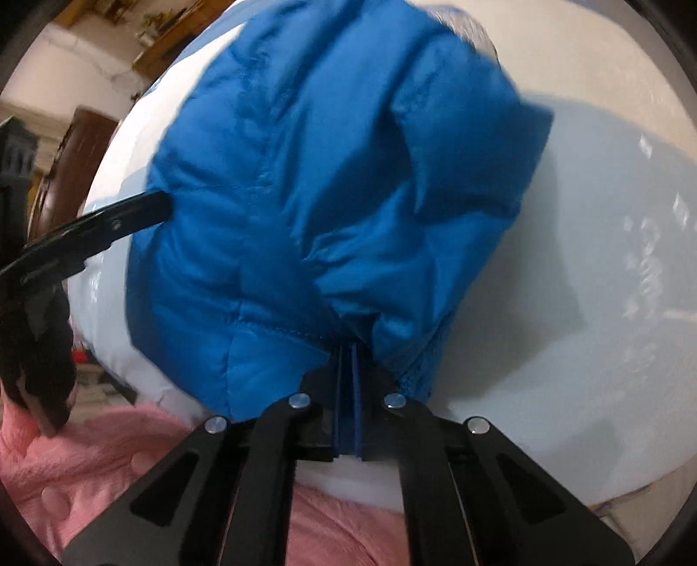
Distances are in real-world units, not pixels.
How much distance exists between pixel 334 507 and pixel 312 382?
15.0 cm

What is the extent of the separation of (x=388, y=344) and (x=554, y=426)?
0.138 m

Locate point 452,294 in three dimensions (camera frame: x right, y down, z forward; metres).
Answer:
(0.036, 0.002, 0.089)

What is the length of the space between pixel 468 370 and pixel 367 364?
0.080 meters

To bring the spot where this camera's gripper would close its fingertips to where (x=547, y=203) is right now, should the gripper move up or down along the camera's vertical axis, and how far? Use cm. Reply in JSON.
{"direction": "up", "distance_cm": 9.2}

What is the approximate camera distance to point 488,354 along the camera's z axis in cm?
14.0

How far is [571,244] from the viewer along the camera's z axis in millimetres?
127

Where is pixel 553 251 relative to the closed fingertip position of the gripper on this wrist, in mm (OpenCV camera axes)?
(127, -59, 2)

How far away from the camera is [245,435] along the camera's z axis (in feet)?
0.221

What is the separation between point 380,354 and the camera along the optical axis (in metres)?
0.102

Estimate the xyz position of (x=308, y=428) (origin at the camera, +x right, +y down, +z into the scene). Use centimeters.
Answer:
(-1.2, 4.1, 7.0)

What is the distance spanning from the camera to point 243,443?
2.54 inches

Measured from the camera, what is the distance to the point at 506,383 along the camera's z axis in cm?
13.4

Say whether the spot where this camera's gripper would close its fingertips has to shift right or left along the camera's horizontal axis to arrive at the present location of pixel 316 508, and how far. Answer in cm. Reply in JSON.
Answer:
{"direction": "left", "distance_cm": 2.6}

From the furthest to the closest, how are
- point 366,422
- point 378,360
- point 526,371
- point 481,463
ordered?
point 526,371 → point 378,360 → point 366,422 → point 481,463

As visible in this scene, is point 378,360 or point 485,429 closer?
point 485,429

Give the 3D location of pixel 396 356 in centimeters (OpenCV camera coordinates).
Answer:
(1.9, 2.7, 10.2)

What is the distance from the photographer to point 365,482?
15.4 centimetres

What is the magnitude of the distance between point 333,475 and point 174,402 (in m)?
0.182

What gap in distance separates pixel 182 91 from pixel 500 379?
1.976 ft

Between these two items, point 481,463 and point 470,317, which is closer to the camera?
point 481,463

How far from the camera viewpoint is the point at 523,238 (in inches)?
5.48

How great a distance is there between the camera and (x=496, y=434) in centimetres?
6.1

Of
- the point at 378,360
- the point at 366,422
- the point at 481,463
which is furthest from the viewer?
the point at 378,360

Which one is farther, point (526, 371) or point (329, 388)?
point (526, 371)

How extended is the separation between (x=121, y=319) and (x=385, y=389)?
1.298 feet

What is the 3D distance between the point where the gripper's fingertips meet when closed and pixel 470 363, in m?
0.073
